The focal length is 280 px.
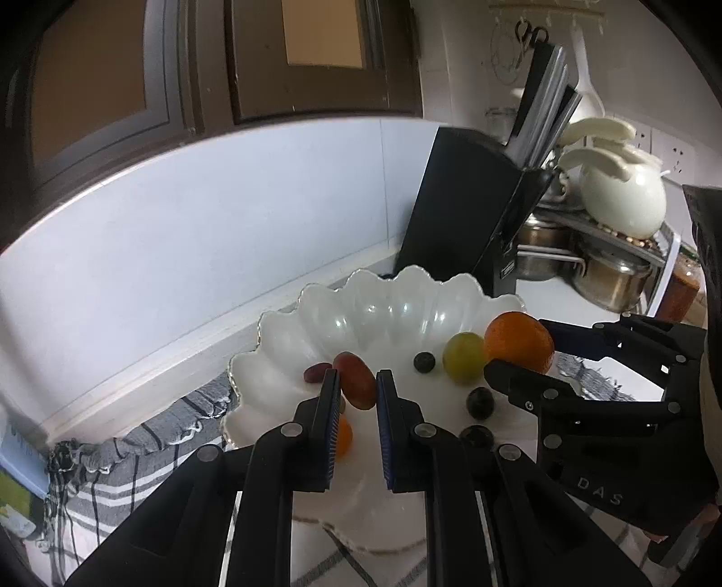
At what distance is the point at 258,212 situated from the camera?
266 millimetres

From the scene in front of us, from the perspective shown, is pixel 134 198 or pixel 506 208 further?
pixel 506 208

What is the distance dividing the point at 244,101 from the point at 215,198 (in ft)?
0.464

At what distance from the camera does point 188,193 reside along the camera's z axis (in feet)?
0.683

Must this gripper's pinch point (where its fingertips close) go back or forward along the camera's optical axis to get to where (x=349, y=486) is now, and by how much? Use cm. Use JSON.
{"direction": "forward", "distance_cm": 4.3}

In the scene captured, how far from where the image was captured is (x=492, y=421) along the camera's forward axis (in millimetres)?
203

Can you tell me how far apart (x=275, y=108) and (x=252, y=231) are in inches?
6.74

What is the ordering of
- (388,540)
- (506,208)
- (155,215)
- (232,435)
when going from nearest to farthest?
(388,540)
(232,435)
(155,215)
(506,208)

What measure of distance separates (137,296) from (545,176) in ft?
1.360

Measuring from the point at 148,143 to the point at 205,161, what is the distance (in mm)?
156

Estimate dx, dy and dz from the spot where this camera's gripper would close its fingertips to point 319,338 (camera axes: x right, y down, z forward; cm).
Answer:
(-3.9, -0.2, 15.3)

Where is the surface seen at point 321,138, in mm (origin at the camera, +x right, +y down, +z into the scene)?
(-41, -192, 272)

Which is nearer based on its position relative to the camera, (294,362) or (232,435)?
(232,435)

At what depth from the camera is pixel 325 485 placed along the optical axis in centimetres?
6.1

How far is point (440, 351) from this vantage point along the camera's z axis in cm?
28.0

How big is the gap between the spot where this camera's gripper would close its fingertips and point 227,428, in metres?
0.101

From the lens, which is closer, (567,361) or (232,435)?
(232,435)

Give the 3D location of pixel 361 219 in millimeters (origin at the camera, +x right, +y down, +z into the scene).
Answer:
(5, -119, 363)

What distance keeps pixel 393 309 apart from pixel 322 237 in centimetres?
12.4

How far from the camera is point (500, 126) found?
0.320m

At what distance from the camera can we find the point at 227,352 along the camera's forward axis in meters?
0.285

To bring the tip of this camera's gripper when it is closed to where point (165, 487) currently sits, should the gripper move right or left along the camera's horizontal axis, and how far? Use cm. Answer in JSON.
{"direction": "left", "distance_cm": 4.8}

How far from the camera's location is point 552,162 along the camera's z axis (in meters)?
0.291

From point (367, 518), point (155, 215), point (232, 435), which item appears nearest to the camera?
point (367, 518)

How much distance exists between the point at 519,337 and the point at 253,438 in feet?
0.595

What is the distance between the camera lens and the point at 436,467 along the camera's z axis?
5.9 centimetres

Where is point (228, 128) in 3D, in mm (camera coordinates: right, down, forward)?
(-152, -211, 251)
